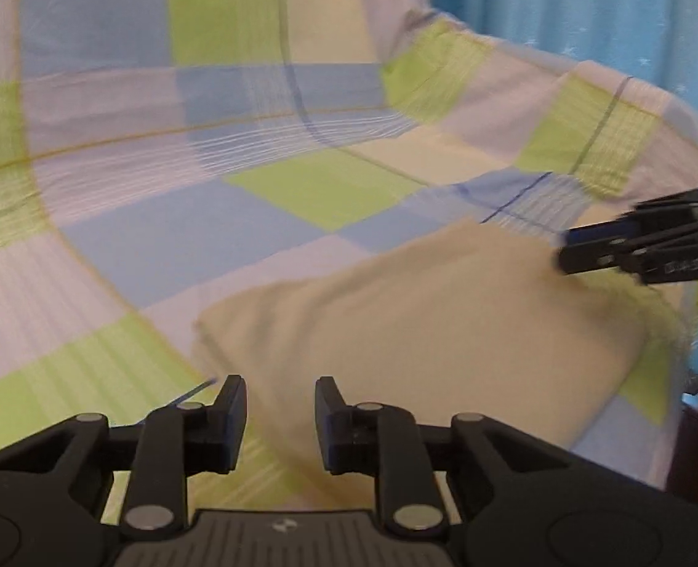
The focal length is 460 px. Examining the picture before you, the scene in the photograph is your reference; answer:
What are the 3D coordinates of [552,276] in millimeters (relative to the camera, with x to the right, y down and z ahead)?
(159, -5, 336)

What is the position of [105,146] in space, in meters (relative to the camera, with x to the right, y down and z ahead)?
(-0.223, -0.129, 0.373)

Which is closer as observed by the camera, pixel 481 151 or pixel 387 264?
pixel 387 264

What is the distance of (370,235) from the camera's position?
37.9 cm

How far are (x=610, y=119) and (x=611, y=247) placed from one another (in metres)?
0.390

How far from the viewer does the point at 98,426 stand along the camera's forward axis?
8.3cm

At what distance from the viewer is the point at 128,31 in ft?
1.193

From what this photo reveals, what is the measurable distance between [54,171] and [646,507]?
434mm

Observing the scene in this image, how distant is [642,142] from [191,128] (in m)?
0.574

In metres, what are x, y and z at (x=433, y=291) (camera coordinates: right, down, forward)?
(0.055, 0.005, 0.296)

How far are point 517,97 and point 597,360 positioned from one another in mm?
459

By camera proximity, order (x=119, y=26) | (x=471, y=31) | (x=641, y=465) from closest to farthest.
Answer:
(x=641, y=465), (x=119, y=26), (x=471, y=31)

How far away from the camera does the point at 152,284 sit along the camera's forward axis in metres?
0.282

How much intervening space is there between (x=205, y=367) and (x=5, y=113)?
0.283 meters

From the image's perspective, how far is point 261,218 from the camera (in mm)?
379

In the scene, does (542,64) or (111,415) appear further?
(542,64)

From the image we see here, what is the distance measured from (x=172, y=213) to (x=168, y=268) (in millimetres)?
85

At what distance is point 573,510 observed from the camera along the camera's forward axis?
60 mm

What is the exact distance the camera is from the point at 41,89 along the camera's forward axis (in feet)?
1.003

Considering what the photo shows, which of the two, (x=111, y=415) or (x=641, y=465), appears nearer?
(x=111, y=415)

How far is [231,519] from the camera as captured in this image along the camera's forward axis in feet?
0.194

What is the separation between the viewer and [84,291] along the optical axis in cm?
26.4

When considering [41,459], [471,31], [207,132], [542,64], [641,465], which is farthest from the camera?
[471,31]
